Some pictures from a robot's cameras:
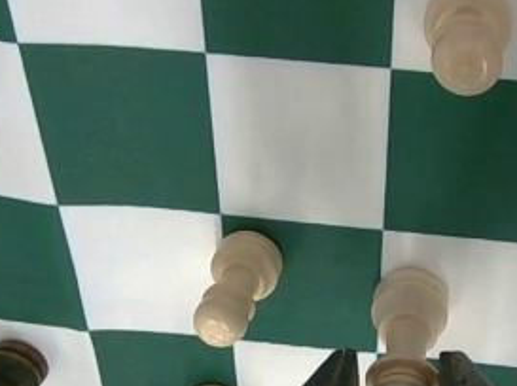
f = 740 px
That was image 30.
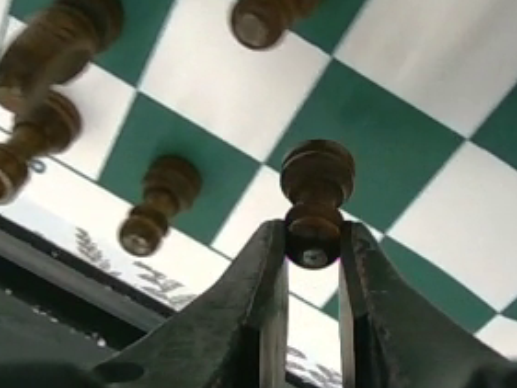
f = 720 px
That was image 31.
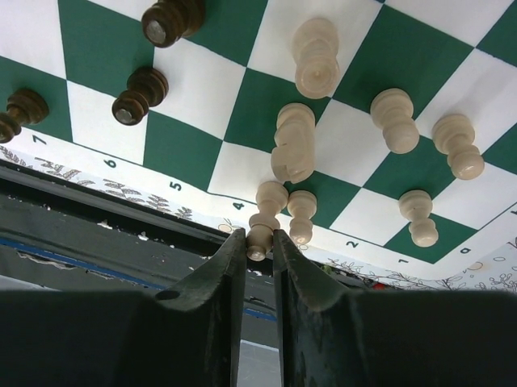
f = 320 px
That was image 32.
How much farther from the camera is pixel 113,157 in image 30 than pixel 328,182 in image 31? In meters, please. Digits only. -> 0.025
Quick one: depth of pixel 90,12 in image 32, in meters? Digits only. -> 0.116
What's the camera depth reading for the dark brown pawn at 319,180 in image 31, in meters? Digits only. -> 0.149
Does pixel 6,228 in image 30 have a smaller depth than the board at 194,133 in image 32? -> No
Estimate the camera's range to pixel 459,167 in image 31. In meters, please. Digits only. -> 0.170
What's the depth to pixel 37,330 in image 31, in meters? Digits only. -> 0.261
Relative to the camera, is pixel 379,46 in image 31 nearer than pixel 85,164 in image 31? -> Yes
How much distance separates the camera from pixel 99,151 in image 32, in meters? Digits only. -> 0.165
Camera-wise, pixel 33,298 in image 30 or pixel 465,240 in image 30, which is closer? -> pixel 465,240 in image 30
